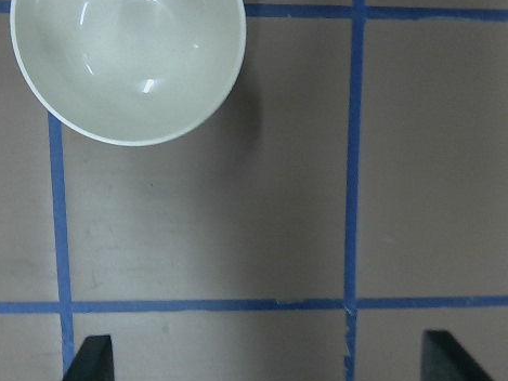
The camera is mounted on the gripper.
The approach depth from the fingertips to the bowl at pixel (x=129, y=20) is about 0.244 metres.
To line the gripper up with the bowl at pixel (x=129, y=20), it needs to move 0.088 metres to the left.
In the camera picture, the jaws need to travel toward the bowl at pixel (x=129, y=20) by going up.
